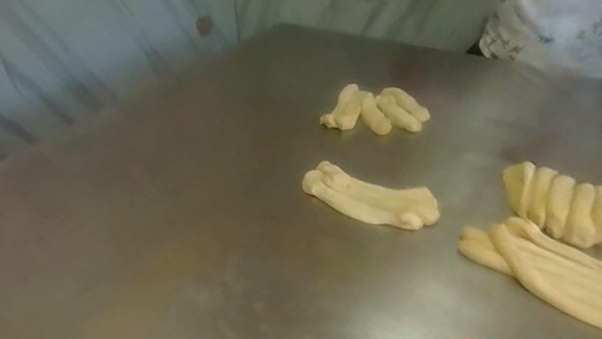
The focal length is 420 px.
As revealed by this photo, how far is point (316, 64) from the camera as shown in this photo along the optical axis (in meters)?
1.08

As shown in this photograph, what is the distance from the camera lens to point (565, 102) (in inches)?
45.62

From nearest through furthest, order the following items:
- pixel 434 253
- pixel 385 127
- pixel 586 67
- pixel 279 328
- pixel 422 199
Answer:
pixel 279 328 < pixel 434 253 < pixel 422 199 < pixel 385 127 < pixel 586 67

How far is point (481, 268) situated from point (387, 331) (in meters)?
0.16

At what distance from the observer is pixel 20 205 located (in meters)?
0.65

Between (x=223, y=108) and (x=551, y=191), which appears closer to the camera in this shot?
(x=551, y=191)

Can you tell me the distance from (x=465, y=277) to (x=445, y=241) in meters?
0.06

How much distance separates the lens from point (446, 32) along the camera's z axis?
1.64m

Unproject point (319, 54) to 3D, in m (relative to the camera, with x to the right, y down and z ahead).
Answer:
(0.047, -0.292, 1.071)

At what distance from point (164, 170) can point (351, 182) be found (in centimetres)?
41.7

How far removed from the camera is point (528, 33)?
1.12m

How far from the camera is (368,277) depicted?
0.53 metres

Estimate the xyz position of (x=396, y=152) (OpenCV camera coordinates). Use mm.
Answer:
(183, -32, 806)

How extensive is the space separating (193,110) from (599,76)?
3.399 feet

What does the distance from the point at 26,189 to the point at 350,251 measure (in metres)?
0.51

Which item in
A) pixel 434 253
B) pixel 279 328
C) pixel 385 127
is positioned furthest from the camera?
pixel 385 127

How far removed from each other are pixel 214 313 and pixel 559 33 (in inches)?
42.87

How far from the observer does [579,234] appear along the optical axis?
57.3 cm

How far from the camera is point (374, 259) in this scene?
552mm

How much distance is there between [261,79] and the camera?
0.91 m

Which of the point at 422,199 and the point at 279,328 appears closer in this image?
the point at 279,328

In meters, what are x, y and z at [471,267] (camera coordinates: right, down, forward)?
(0.220, 0.127, 0.539)

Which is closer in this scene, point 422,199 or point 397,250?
point 397,250
